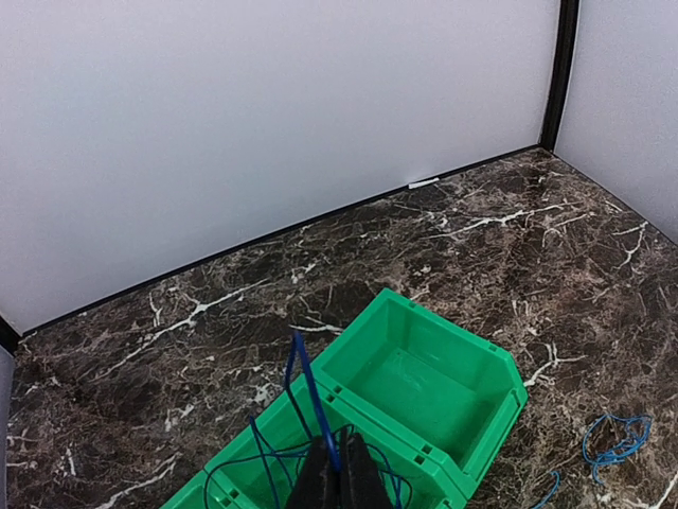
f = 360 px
Tell me how far it is between the spot at pixel (441, 97) and the spot at pixel (428, 70). (Unit: inches) Return JSON. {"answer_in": 2.3}
How far from the camera would you say the spot at pixel (441, 97) is (inches)? Return JSON. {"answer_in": 22.2}
Guess how far the spot at pixel (144, 311) is from the lens. (Unit: inches) Return JSON. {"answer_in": 18.7}
